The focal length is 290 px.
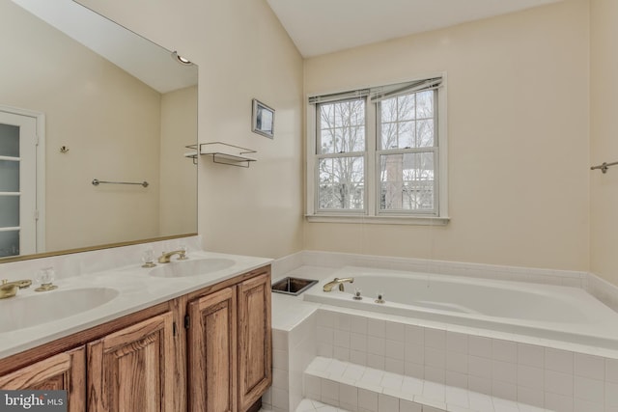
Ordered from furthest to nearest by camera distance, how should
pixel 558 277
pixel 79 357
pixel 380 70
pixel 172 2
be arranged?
pixel 380 70, pixel 558 277, pixel 172 2, pixel 79 357

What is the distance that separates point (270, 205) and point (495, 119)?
2146mm

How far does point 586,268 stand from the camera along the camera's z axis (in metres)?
2.35

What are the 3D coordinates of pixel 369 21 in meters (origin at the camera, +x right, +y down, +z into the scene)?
(0.57, -1.75, 2.77)

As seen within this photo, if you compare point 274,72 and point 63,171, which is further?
point 274,72

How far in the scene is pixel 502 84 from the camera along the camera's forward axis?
2.55m

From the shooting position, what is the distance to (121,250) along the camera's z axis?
1453 mm

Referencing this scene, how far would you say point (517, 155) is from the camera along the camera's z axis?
8.25 ft

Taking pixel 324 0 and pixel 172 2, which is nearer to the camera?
pixel 172 2

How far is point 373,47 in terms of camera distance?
303 centimetres

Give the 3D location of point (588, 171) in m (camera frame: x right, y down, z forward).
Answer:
(2.23, -0.28, 2.32)

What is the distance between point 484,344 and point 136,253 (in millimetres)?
1947

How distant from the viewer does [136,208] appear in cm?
156

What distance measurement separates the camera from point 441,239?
2785 mm

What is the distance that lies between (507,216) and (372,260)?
4.19 ft

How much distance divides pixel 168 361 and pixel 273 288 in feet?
5.04

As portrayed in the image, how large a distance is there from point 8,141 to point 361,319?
1.93 metres

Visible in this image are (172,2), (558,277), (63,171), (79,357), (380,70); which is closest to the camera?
(79,357)

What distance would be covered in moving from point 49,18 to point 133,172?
0.69 meters

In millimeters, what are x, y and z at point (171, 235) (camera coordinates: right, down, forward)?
(-819, 178, 1737)

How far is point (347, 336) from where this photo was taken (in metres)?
1.93

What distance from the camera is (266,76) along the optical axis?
2643mm

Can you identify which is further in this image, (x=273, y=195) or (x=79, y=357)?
(x=273, y=195)
